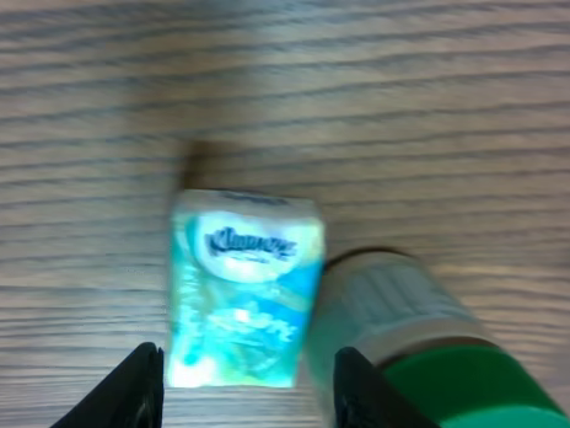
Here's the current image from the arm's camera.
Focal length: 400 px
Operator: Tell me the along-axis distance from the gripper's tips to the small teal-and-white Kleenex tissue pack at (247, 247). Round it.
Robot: Approx. 0.04 meters.
